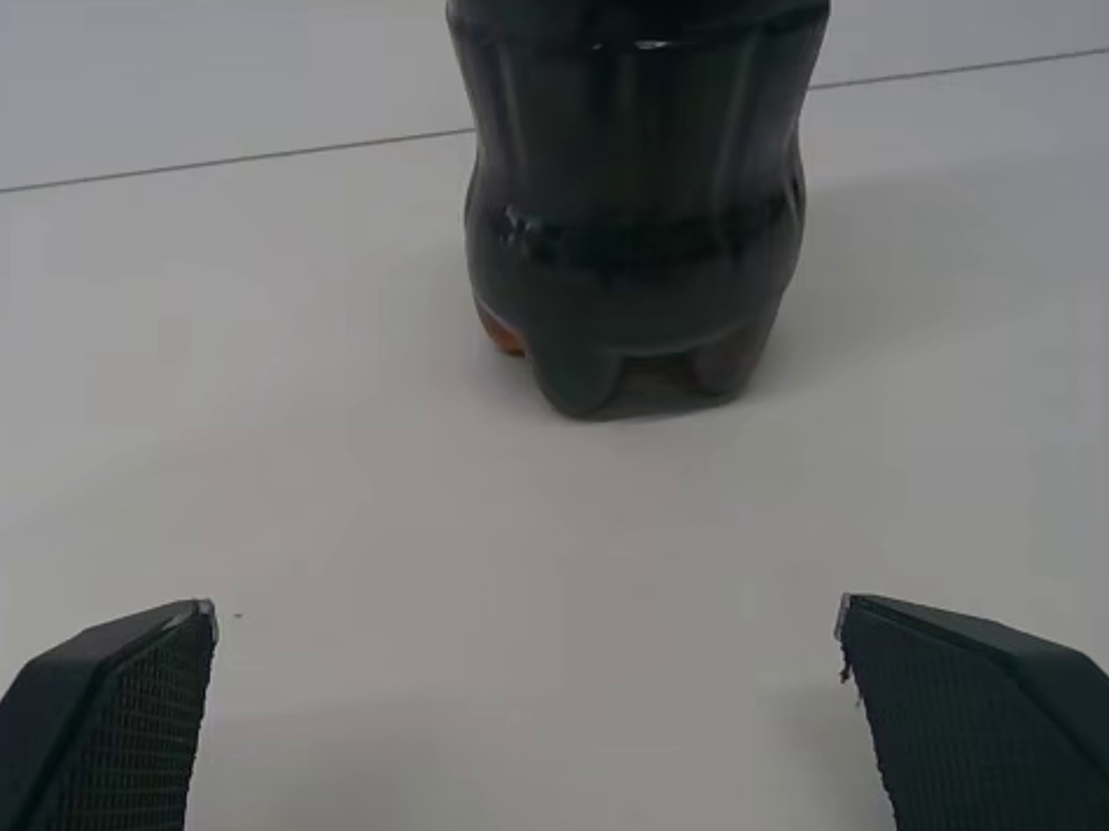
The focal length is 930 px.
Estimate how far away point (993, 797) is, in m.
0.07
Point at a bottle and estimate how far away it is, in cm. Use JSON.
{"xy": [636, 194], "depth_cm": 13.3}
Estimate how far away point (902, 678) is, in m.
0.09
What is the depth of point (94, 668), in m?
0.07
